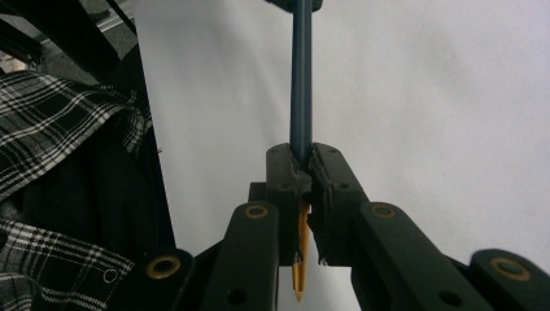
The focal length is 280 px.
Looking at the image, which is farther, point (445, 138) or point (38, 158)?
point (38, 158)

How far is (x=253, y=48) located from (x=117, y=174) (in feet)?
0.560

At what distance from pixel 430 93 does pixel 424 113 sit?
0.013 metres

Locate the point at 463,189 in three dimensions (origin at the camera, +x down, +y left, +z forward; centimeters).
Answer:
(1.9, -10.3, 15.3)

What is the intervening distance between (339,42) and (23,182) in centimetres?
24.4

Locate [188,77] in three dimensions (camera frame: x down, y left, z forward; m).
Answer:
(-0.058, 0.064, 0.209)

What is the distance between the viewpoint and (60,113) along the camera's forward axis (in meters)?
0.242

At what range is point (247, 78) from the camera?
19.9 cm

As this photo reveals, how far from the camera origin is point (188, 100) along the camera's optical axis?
20.4 centimetres

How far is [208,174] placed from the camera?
0.187 metres

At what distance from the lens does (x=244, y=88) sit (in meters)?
0.197

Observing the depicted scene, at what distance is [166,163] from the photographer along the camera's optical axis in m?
0.195

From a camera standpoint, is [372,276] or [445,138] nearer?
[372,276]

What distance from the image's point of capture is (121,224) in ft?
0.797

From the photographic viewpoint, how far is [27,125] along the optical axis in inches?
8.73

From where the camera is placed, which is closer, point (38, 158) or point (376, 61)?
point (376, 61)

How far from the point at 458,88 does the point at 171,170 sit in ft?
0.618

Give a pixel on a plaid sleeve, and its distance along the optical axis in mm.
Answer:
(59, 130), 232 mm

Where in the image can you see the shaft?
(301, 78)
